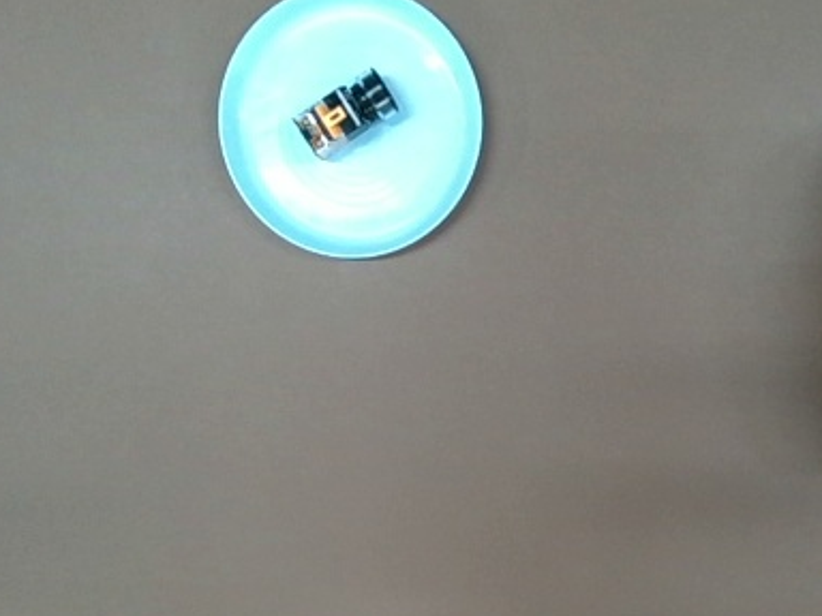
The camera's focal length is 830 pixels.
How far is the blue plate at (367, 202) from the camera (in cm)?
58.4
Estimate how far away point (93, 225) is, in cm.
61.0
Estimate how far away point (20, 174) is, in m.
0.604
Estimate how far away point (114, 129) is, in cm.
59.8
